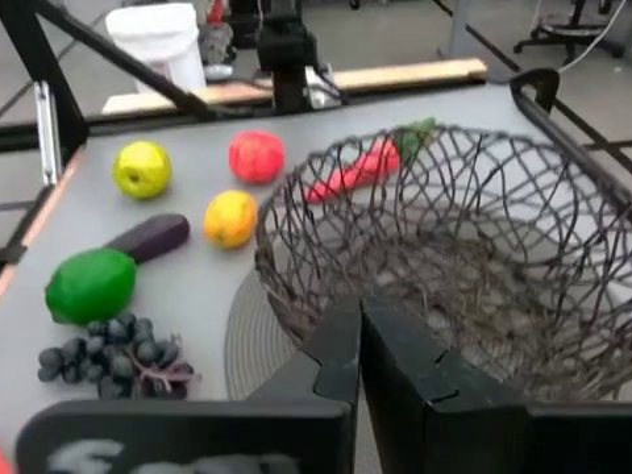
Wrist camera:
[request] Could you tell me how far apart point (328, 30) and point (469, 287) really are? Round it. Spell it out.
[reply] three hundred thirty-six centimetres
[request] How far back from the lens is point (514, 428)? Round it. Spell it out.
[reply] four centimetres
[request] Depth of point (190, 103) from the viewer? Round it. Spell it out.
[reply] sixty-seven centimetres
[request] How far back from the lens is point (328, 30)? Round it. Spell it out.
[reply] three hundred thirty-two centimetres
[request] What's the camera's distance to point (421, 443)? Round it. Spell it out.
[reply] six centimetres
